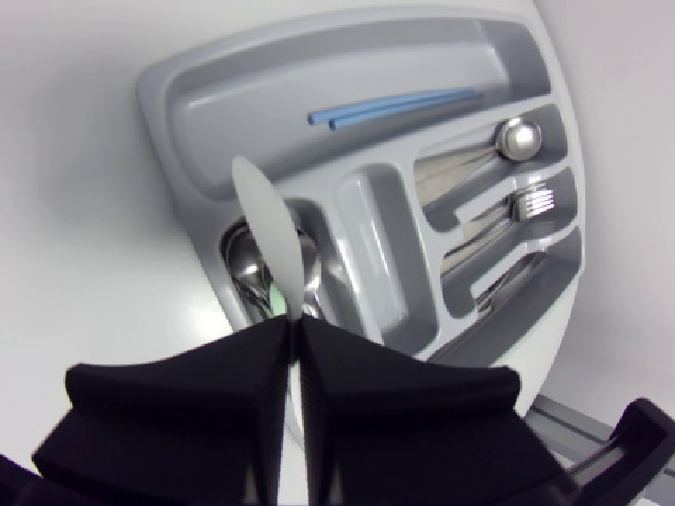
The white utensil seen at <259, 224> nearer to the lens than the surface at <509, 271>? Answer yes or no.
Yes.
